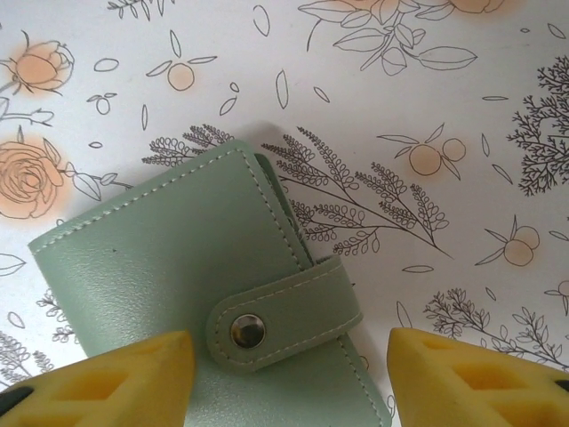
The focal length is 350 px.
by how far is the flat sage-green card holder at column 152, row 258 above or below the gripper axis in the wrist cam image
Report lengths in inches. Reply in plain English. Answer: 0.7 inches up in the tool frame.
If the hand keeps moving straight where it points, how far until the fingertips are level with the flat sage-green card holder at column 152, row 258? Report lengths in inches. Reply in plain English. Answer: Around 0.6 inches to go.
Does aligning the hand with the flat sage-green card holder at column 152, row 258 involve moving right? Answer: No.
